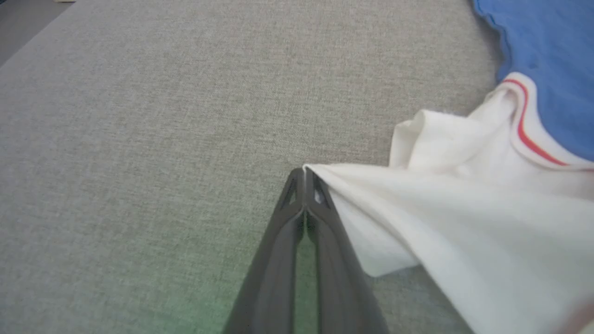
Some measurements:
camera depth of point x=467, y=296: 78 mm.
camera depth of the sleeve at x=464, y=223: 85 mm.
camera depth of point x=92, y=15: 189 mm.
camera depth of point x=424, y=57: 131 mm.
